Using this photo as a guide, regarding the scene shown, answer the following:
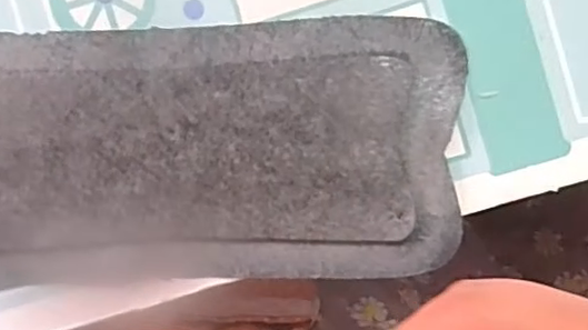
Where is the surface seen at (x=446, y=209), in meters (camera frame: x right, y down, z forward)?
(0.058, 0.017, 0.262)

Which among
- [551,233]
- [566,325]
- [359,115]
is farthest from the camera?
[551,233]

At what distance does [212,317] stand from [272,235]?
11.9cm

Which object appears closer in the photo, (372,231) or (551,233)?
(372,231)

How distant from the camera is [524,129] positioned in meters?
0.26

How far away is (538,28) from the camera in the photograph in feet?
0.86

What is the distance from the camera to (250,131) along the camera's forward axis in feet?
0.86

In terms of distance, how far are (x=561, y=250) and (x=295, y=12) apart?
310mm

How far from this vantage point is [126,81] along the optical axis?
10.44 inches

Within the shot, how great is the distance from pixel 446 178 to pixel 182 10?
119 millimetres

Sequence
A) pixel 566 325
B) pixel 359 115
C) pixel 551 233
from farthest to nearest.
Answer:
pixel 551 233 → pixel 359 115 → pixel 566 325

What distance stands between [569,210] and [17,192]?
15.12 inches

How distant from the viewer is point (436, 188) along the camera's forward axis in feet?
0.86

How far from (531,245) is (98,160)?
1.099ft

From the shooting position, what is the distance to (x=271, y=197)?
10.40 inches

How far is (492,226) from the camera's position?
0.50m

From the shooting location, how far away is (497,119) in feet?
0.87

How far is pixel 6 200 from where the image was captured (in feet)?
0.87

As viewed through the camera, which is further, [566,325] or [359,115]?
[359,115]

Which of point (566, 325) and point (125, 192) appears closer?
point (566, 325)

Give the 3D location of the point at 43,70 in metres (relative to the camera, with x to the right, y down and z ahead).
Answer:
(-0.096, -0.036, 0.265)

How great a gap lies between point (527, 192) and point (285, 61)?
10.4 cm

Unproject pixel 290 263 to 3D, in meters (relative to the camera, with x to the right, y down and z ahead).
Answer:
(-0.001, 0.039, 0.267)
